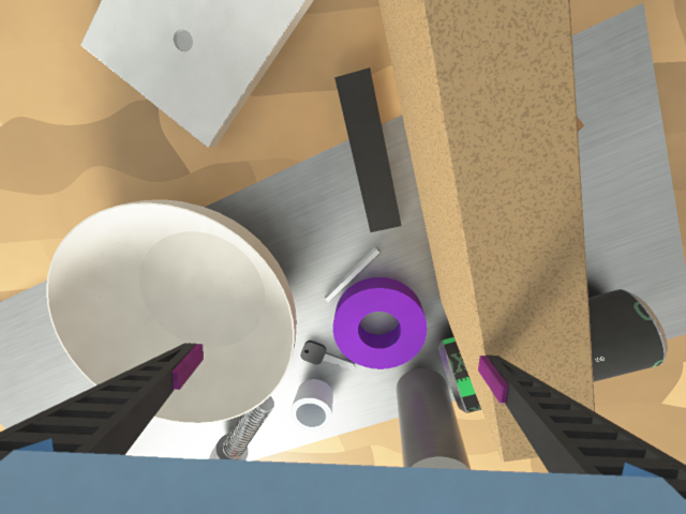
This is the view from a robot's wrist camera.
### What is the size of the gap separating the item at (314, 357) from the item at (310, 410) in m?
0.017

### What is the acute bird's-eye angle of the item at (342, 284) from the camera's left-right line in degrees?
47

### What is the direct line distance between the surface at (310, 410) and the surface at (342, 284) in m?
0.123

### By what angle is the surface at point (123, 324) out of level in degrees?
42

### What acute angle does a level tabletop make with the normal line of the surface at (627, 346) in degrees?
72

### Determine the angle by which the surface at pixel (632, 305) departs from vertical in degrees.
22

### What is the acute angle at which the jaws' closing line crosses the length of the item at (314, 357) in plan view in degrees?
20

